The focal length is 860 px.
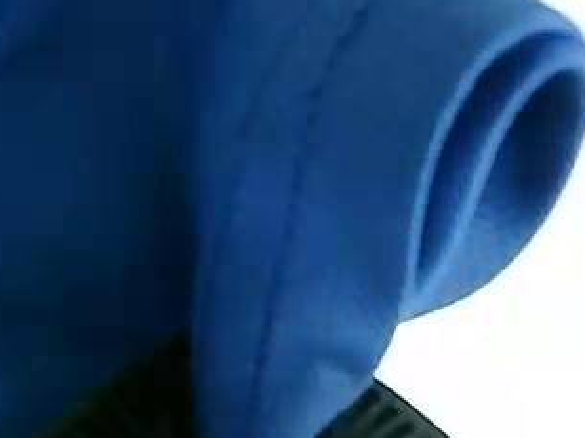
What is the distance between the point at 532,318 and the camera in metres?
0.29

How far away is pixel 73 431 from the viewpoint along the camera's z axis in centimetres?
10.4

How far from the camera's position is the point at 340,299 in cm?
10.3

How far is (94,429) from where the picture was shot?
0.345 ft

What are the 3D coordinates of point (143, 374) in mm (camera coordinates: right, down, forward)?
(-20, 21, 118)

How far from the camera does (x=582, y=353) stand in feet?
1.00

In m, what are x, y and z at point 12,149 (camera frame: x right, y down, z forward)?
(-0.049, -0.012, 0.150)

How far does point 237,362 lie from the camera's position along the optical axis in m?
0.11

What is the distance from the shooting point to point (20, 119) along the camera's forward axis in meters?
0.15

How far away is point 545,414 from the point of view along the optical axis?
0.965 ft

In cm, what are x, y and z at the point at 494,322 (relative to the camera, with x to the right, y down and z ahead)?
(6.7, 3.4, 28.3)

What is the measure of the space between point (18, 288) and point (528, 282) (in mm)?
190

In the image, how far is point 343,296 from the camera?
0.339ft
